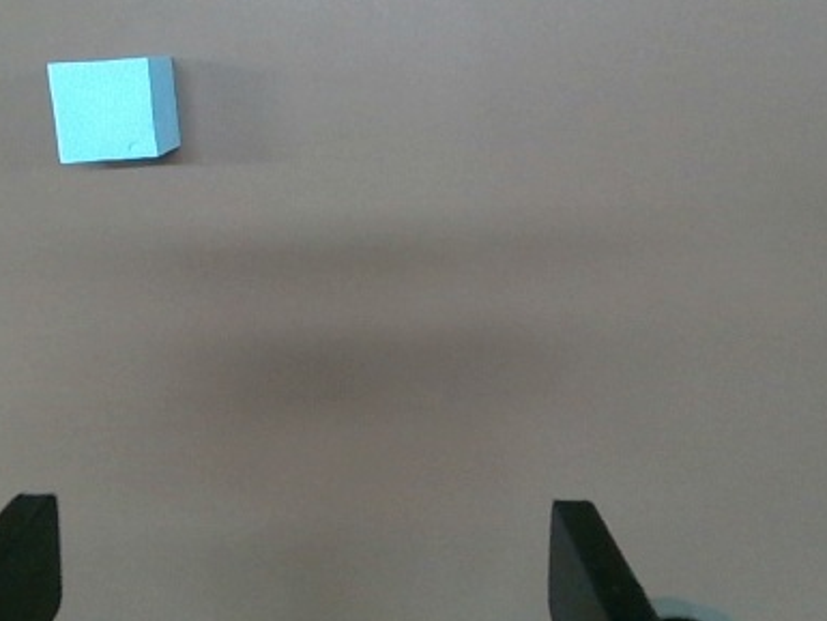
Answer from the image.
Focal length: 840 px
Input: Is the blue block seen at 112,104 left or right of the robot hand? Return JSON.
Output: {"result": "left"}
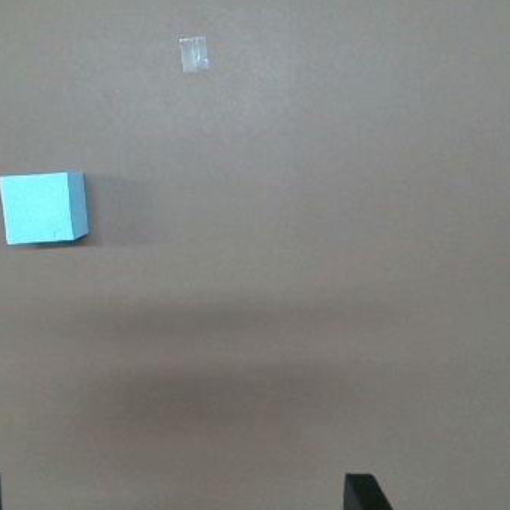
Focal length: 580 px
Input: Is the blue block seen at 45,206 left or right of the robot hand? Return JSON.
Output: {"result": "left"}
